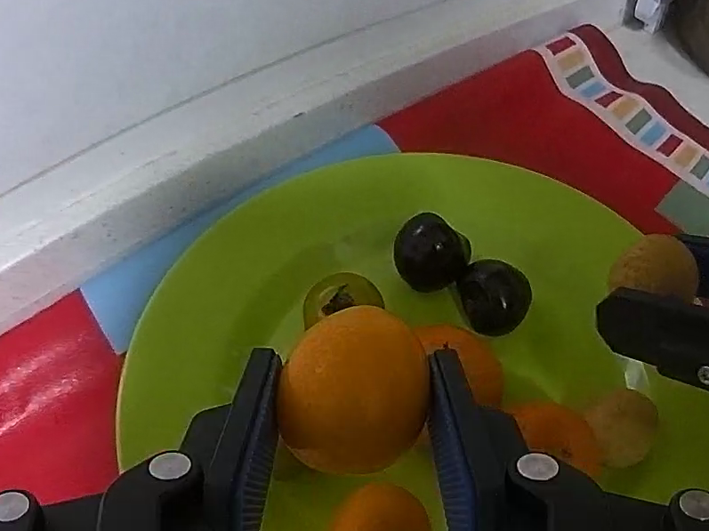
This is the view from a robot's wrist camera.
Operator: If I'm looking through this camera, how far away is the big orange at pixel 351,402? Give it in cm.
Robot: That's 9.6 centimetres.
Operator: What does the big orange at pixel 351,402 measure across? Give it in cm.
Robot: About 2.9 centimetres, judging by the image.
